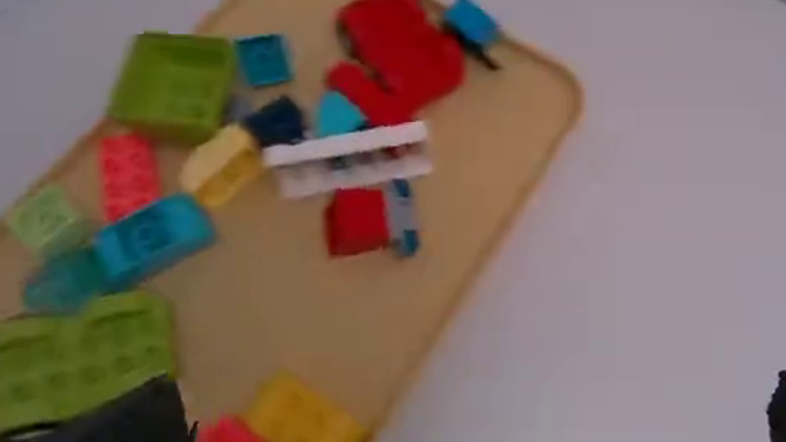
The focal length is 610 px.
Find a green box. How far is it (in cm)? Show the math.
Location: (172, 93)
Edges: (122, 71), (227, 97)
Apparent size = sqrt((227 - 122)^2 + (97 - 71)^2) = 108 px
Actual size: about 6.5 cm
Depth = focal length * actual size / apparent size = 610 * 6.5 / 108 = 36.7 cm
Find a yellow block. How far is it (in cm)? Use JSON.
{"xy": [291, 418], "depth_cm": 31.5}
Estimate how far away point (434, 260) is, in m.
0.38
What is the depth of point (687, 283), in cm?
37.8
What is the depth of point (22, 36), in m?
0.43
